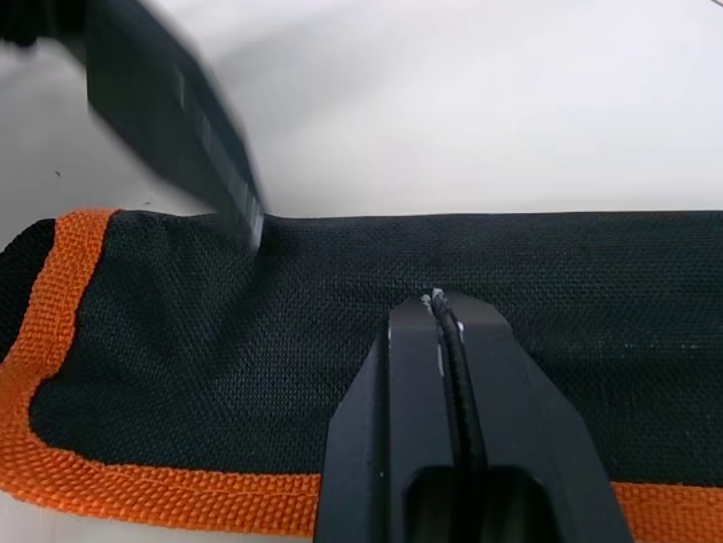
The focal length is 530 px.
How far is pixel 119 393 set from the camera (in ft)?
0.34

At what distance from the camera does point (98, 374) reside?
10.5 centimetres

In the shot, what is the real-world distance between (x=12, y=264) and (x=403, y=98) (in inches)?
4.38

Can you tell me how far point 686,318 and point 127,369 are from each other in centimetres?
11.0

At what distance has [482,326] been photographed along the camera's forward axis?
0.08 m

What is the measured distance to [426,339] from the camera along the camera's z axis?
0.243 ft

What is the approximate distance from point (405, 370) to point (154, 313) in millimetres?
65

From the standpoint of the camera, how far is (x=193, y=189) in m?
0.11

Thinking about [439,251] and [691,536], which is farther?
[439,251]

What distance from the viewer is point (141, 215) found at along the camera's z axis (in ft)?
0.40

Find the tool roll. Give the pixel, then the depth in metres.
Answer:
[289,305], 0.110 metres

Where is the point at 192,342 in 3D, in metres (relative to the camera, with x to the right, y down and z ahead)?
(-0.034, 0.014, 0.106)

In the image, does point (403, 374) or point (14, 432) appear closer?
point (403, 374)

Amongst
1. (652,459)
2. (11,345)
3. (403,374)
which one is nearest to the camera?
(403,374)

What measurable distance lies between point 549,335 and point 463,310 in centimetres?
2.7

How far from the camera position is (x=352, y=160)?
0.14 metres

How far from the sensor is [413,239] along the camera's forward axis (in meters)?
0.12

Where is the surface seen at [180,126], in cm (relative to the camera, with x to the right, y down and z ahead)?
(-3.7, -2.9, 10.7)
